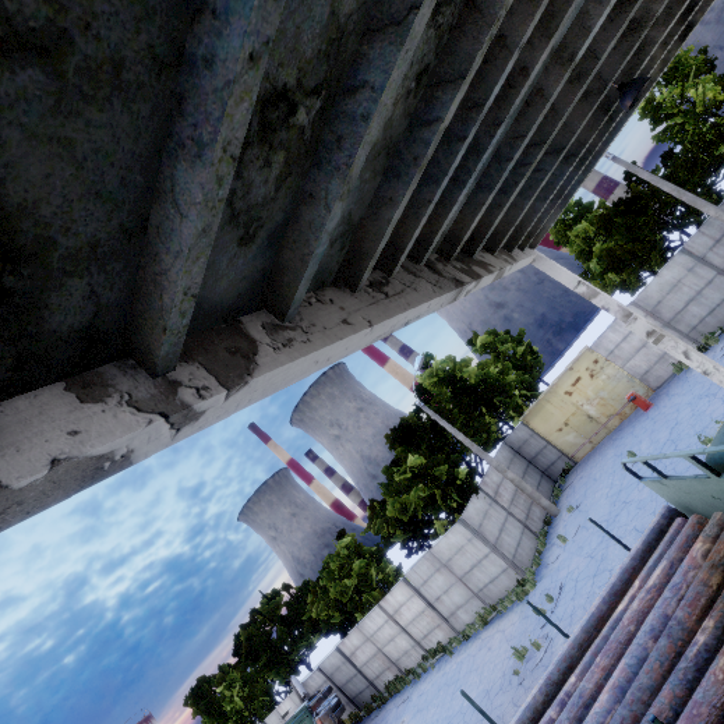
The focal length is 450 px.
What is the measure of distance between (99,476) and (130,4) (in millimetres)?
1977

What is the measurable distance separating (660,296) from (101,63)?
25459mm

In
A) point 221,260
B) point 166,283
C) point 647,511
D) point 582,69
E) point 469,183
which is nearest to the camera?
point 166,283

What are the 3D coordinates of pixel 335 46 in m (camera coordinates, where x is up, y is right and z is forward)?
(1.78, -0.16, 2.51)

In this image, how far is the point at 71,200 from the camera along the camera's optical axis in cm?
174

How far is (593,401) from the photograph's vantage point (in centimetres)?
2478

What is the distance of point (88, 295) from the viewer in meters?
2.10

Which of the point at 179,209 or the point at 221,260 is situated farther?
the point at 221,260

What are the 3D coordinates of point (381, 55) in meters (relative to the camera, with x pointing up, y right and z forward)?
(1.80, 0.11, 2.62)

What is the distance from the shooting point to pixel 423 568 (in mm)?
23033

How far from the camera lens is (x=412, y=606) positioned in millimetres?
23802

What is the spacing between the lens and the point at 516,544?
2131 cm

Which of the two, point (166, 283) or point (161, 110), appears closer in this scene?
point (161, 110)

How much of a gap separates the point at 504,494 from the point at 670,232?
56.3 ft

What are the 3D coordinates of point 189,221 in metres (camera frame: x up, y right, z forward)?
(0.64, -0.79, 2.01)

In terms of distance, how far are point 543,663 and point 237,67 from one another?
17.3 metres

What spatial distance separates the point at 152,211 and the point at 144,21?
766 mm

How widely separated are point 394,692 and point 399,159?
28.9m

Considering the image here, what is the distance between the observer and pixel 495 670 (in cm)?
1650

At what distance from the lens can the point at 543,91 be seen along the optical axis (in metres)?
6.07

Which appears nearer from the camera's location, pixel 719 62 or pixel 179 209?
pixel 179 209

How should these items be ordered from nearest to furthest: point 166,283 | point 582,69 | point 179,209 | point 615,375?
point 179,209 → point 166,283 → point 582,69 → point 615,375

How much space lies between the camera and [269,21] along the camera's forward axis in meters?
1.67
